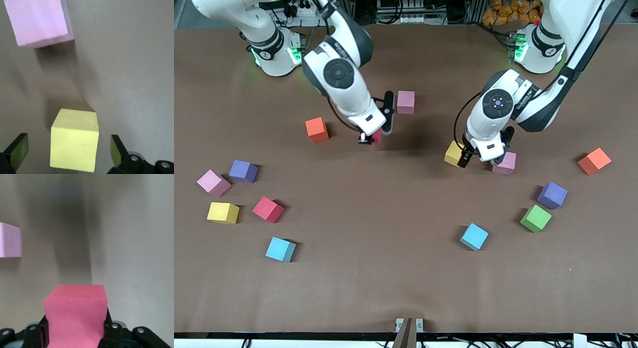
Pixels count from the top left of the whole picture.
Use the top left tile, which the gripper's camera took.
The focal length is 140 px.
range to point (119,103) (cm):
22
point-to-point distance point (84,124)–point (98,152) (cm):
9
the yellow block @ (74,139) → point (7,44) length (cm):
17
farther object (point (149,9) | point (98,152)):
point (98,152)
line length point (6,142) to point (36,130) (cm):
6
